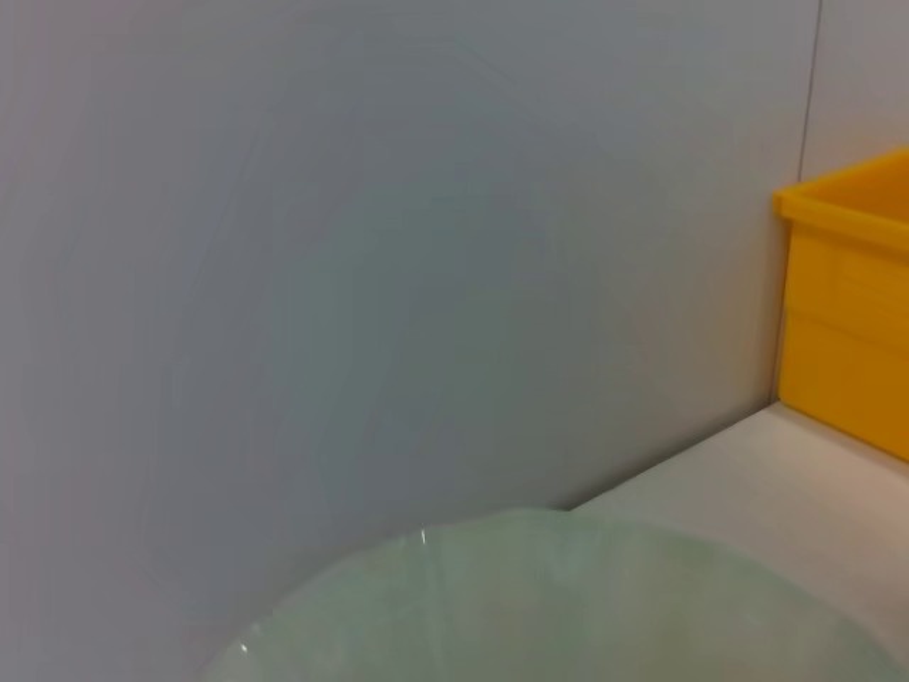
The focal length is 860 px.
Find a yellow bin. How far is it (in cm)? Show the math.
Pixel: (844, 372)
Edges: (841, 171), (841, 429)
Size in the image = 429 - 171 = 258 px
Actual size ~ 12.8 cm
Distance = focal length * actual size / size in the image = 860 * 12.8 / 258 = 42.7 cm
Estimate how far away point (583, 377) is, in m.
0.38
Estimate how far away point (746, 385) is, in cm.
45.6
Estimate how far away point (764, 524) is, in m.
0.39
